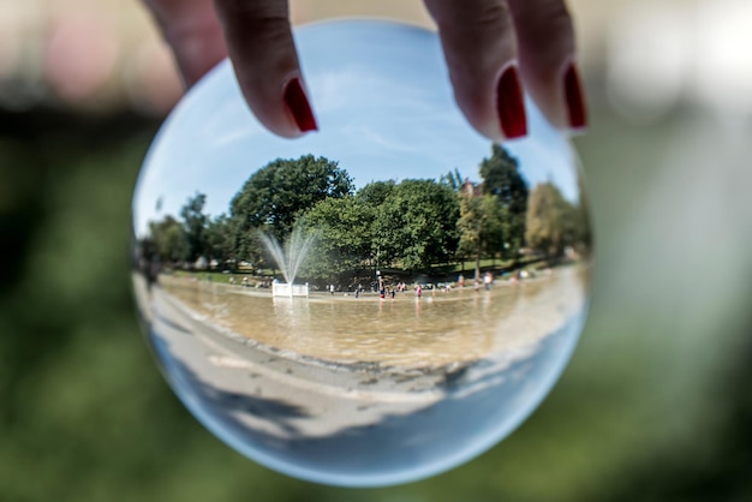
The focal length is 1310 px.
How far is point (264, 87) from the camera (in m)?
0.225
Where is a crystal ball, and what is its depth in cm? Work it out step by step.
Position in the image: (359, 266)
Endpoints: (132, 204), (583, 323)
Size in the image = sqrt((583 - 132)^2 + (323 - 204)^2) = 466 px
True size: about 8.0 cm
Depth = focal length * true size / size in the image = 1310 * 8.0 / 466 = 22.5 cm
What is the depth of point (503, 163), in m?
0.227
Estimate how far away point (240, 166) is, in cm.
22.1
